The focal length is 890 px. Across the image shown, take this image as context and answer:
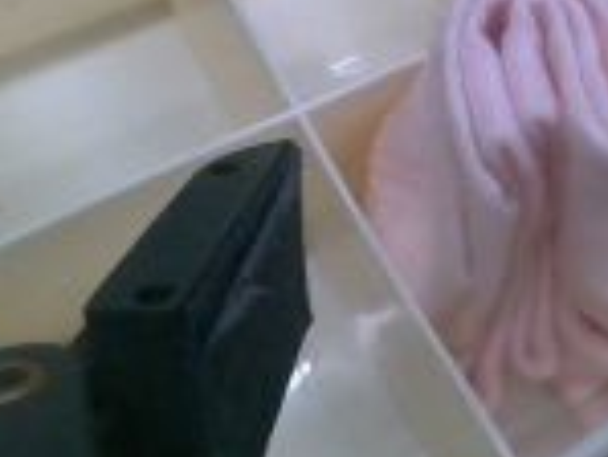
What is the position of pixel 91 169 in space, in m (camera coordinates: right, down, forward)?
(-0.042, -0.013, 0.190)

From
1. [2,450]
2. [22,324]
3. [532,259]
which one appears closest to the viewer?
[2,450]

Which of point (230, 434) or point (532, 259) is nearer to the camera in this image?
point (230, 434)

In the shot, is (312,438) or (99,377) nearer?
(99,377)

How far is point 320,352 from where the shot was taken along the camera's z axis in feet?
0.584

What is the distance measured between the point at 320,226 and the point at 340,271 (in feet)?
0.035

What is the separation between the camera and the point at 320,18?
0.674ft

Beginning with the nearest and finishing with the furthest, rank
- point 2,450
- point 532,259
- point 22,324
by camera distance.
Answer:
point 2,450, point 532,259, point 22,324

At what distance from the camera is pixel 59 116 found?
194 mm

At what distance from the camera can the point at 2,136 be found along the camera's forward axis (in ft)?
0.632

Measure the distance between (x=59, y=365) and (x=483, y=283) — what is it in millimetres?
75

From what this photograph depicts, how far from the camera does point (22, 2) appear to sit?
18.7 cm

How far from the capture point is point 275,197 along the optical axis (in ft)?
0.308

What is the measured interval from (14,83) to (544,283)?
0.396 feet

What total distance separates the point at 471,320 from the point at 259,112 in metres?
0.059

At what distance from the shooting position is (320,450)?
6.78 inches

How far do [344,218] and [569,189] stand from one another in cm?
3.8

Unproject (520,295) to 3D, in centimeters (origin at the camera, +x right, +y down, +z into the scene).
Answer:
(3.4, 1.1, 13.8)

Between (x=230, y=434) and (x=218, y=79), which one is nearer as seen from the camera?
(x=230, y=434)

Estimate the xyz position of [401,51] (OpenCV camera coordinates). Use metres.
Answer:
(0.023, -0.041, 0.203)

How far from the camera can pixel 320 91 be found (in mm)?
198

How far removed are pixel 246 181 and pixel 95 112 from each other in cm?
11.0

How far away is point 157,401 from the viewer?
0.073m
